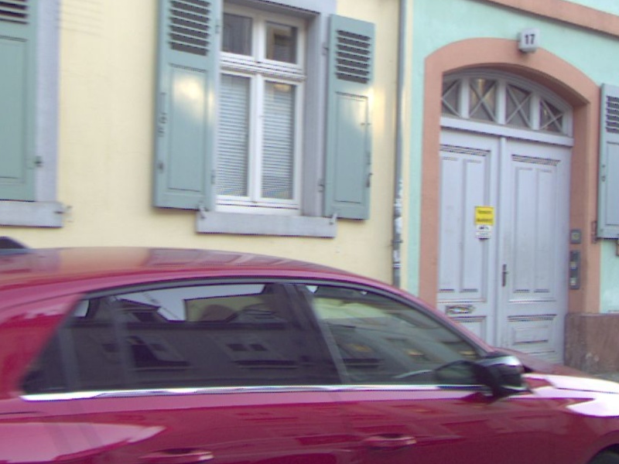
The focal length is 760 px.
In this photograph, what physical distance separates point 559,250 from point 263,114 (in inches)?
177

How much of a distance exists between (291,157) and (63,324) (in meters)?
4.89

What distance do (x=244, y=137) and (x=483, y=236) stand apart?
11.0 ft

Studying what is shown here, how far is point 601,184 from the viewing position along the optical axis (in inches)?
383

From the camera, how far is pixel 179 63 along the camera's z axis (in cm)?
607

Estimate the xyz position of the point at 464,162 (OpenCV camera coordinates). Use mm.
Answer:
(1661, -725, 8682)

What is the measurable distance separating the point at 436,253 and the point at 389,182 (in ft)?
4.29

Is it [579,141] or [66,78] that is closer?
[66,78]

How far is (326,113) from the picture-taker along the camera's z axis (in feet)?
23.2

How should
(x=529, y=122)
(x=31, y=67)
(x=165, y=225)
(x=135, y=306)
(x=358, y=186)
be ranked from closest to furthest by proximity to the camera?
(x=135, y=306)
(x=31, y=67)
(x=165, y=225)
(x=358, y=186)
(x=529, y=122)

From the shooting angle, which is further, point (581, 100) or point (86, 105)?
point (581, 100)

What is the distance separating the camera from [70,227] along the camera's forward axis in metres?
5.57

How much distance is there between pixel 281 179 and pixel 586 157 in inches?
169

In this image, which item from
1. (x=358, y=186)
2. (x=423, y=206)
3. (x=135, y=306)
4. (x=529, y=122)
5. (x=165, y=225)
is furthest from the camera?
(x=529, y=122)

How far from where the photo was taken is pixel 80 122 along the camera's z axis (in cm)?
558

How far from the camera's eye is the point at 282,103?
7.20 metres

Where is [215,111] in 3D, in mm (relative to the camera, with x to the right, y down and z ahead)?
(-842, -1023, 6724)

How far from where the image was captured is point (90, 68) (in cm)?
563

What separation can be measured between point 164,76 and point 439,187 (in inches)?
140

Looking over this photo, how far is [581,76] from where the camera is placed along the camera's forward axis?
9.60 metres

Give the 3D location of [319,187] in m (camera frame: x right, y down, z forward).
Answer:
(0.08, -0.39, 7.04)

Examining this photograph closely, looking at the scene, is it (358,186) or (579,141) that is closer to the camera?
(358,186)

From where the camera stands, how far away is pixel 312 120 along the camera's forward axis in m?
7.01
